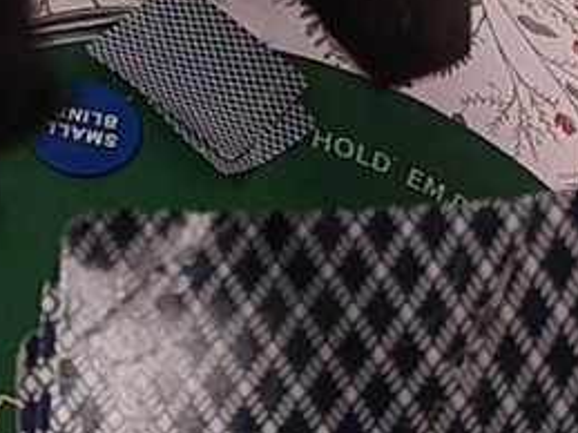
How far off is pixel column 45, row 280 from pixel column 514, row 402?
[1] 6.9 in
[2] 13.7 in
[3] 9.7 in
[3]
Give me the range from the camera to pixel column 123, row 74.
[1] 19.2 in
[2] 28.7 in
[3] 42.9 in
[4] 12.8 in
[4]
What's the z-distance of pixel column 514, row 402 from the camera?
[1] 1.0 in
[2] 0.5 in
[3] 2.0 in
[3]
Camera distance of pixel column 284, row 50?
[1] 3.8 in
[2] 6.0 in
[3] 14.6 in
[4] 9.3 in
[3]
how far apart pixel column 284, row 50 and pixel column 275, row 45
Answer in inches.
0.2 in
Please tell me the depth of pixel column 45, row 280 as seen from the camera.
[1] 2.4 in
[2] 5.1 in
[3] 10.8 in
[3]
How far away from the viewer does pixel column 266, row 201 sit?
[1] 25.7 in
[2] 52.4 in
[3] 6.2 in
[4] 12.6 in
[4]
How far is pixel column 266, row 201 from pixel column 123, row 74?
[1] 3.3 in
[2] 0.7 in
[3] 7.1 in
[4] 1.6 in
[1]
